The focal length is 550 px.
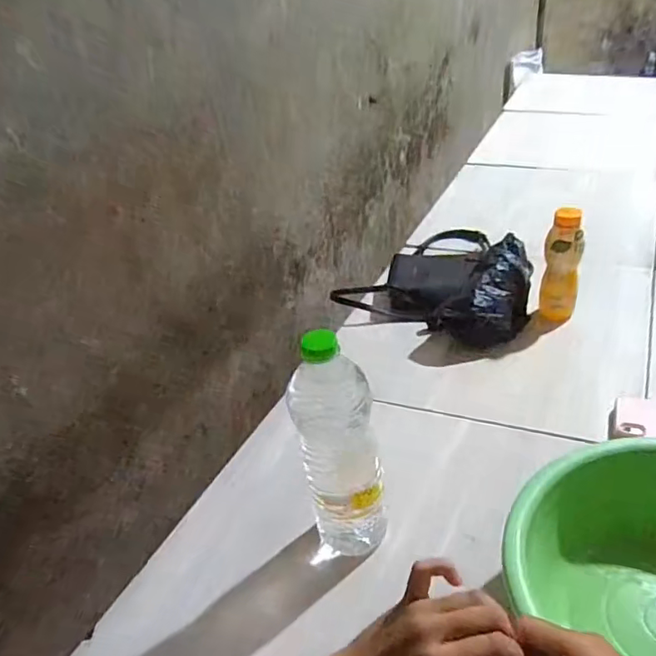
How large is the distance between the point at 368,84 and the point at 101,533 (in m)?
1.44

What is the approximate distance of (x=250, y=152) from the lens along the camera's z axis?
1.24 m

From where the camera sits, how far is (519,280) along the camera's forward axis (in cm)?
87.8

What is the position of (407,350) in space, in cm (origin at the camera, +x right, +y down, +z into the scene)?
(13.4, 4.2, 89.7)

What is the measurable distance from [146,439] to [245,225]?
49.7cm

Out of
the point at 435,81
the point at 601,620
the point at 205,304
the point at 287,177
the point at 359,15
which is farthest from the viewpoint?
the point at 435,81

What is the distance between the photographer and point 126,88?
3.107 ft

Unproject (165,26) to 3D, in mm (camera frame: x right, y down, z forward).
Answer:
(-253, -471, 991)

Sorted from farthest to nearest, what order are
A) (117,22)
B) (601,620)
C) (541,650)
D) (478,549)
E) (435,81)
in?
(435,81) > (117,22) > (478,549) > (601,620) > (541,650)

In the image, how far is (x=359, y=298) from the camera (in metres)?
1.09

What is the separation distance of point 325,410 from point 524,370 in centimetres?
45.4

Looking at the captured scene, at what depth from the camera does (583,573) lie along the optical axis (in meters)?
0.50

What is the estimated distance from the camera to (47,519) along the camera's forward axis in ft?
2.96

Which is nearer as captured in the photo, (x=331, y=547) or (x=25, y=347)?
(x=331, y=547)

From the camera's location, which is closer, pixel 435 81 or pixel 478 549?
pixel 478 549

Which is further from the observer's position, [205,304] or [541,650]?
[205,304]

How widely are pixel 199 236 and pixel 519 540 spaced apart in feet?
2.83

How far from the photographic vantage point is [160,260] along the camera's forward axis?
105.2 centimetres

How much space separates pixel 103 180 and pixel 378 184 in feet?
3.73

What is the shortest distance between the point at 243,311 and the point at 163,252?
0.27m

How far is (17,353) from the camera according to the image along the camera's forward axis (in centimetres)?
84.8

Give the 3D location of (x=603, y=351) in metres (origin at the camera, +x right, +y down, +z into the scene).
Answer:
(0.427, 0.040, 0.818)

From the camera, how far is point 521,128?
173.0cm
